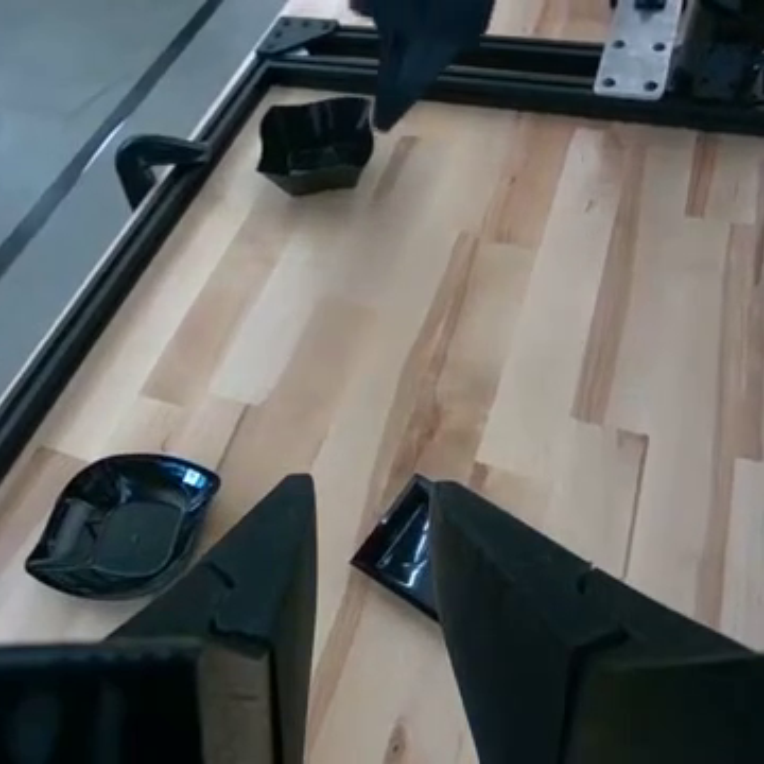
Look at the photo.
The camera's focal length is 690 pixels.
1. The small square dish at <393, 554> — how much sideways and how much up or down to line up? Tell me briefly.
29 mm right and 147 mm down, then it's aligned.
2. How far in the gripper's pointing direction does the small square dish at <393, 554> lie beyond the fingertips? Tell me briefly.
Approx. 209 mm.
